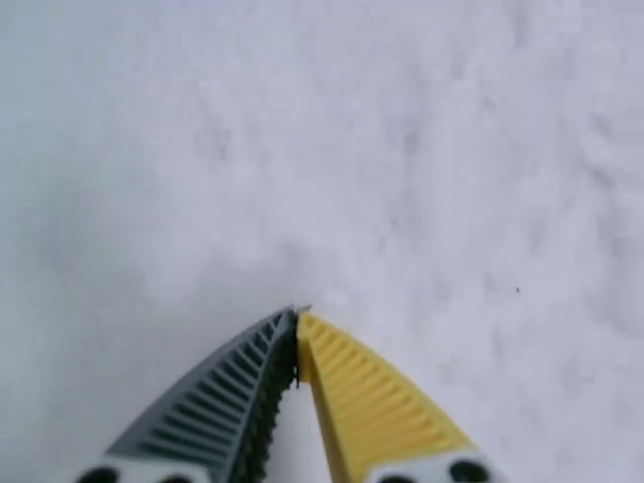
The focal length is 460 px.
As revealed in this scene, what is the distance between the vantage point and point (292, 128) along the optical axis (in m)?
0.15

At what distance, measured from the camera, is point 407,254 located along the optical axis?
0.14m

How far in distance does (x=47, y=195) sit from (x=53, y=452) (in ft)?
0.27

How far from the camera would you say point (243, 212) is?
14.5 cm

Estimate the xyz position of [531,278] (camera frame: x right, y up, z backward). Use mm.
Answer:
(63, -12, -132)

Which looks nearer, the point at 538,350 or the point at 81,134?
the point at 538,350

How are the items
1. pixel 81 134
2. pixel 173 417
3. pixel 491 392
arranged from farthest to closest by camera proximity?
pixel 81 134 > pixel 491 392 > pixel 173 417

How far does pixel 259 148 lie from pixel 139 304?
0.204ft

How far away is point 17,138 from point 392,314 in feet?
0.46

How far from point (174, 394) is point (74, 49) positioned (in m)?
0.13

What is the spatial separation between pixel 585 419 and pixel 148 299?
5.16 inches

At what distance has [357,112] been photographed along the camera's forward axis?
0.474ft

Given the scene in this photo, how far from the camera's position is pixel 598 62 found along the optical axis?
0.452 feet

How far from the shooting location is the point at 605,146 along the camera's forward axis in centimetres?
13.4

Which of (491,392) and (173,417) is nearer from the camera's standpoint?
(173,417)

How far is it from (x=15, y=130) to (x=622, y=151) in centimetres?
19.5

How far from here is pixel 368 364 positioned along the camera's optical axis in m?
0.10

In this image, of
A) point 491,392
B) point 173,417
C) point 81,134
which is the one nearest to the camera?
point 173,417

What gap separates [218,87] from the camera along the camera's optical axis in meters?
0.15

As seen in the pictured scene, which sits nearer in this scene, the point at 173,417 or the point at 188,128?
the point at 173,417

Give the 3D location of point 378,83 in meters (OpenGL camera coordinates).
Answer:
(0.021, 0.048, -0.145)

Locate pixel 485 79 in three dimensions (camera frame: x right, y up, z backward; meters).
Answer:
(0.053, 0.048, -0.141)

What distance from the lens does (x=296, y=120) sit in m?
0.15
